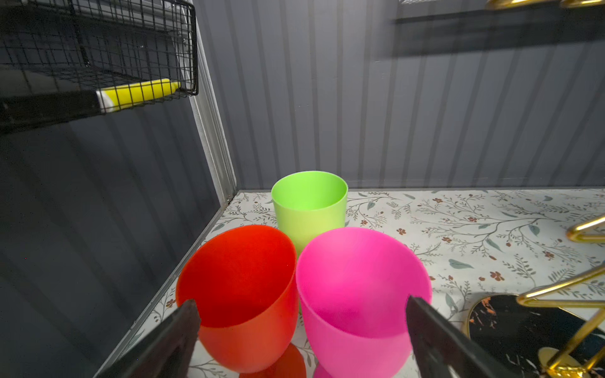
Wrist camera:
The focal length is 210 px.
how much do i slide the jaws over and up or down so they're lined up on the yellow marker seen at (x=118, y=97)

Left: 147 mm, up: 73 mm

Along the gripper's forward direction, how far do the fingertips have left to the yellow marker seen at (x=118, y=97)?

About 125 mm

